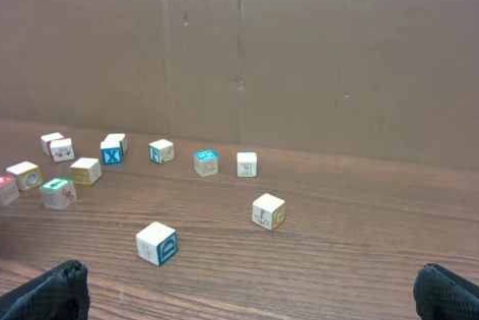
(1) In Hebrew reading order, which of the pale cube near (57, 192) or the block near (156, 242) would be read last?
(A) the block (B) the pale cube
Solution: B
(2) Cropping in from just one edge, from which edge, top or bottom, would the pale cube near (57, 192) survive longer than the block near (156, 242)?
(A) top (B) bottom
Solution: B
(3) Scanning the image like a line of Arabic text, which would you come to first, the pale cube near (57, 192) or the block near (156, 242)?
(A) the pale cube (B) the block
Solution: B
